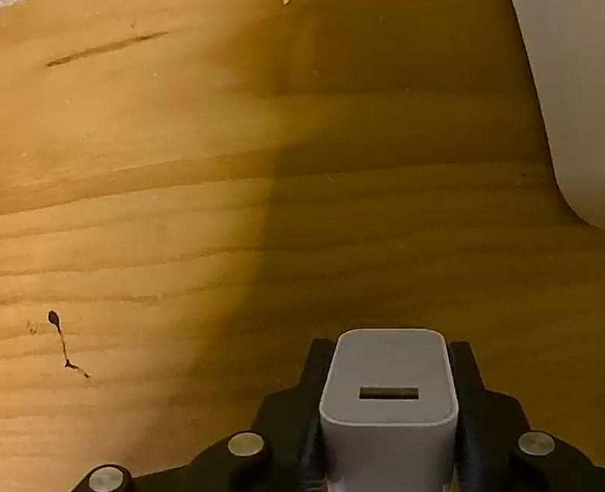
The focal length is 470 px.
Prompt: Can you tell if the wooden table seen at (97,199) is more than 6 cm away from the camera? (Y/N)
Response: Y

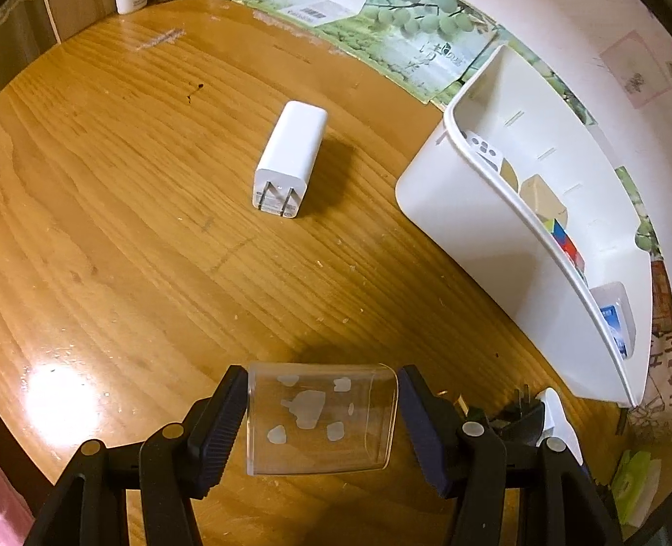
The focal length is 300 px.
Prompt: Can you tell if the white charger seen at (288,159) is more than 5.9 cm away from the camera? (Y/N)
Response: Y

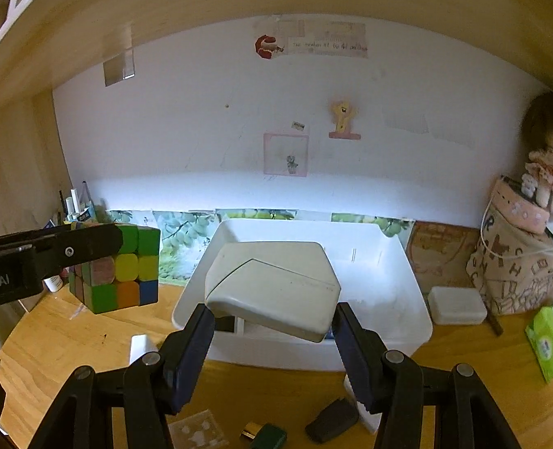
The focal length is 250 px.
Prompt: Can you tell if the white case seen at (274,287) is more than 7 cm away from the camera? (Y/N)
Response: Y

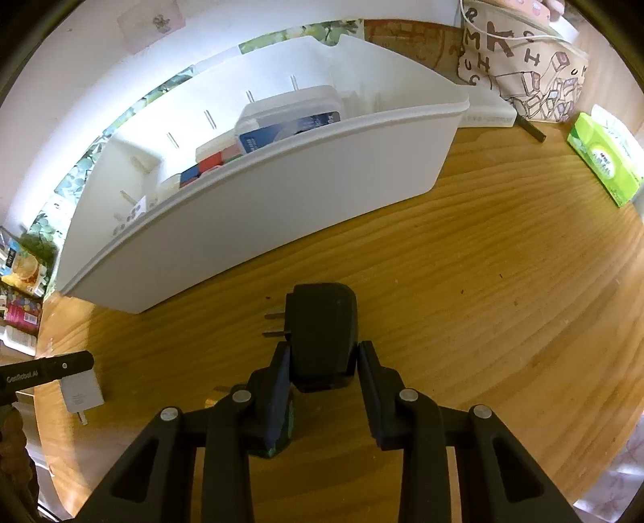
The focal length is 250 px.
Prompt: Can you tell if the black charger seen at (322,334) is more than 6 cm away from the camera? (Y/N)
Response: Y

